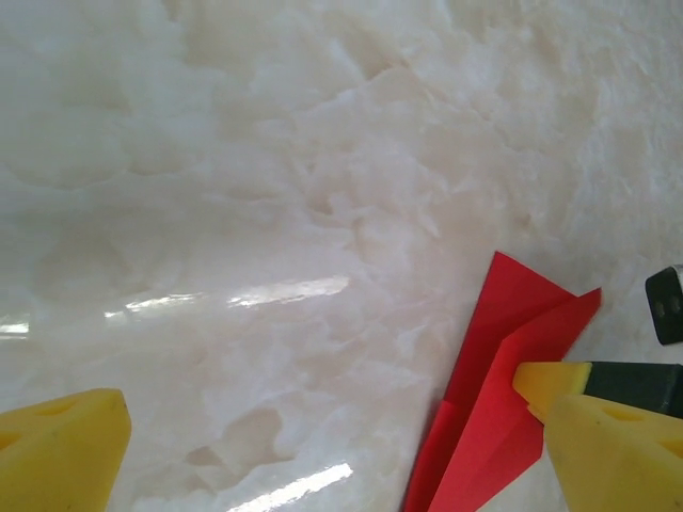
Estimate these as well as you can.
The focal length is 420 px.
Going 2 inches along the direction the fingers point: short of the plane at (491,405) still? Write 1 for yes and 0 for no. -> 1
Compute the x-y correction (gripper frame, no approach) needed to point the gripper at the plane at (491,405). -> right by 3.4 inches; down by 4.1 inches
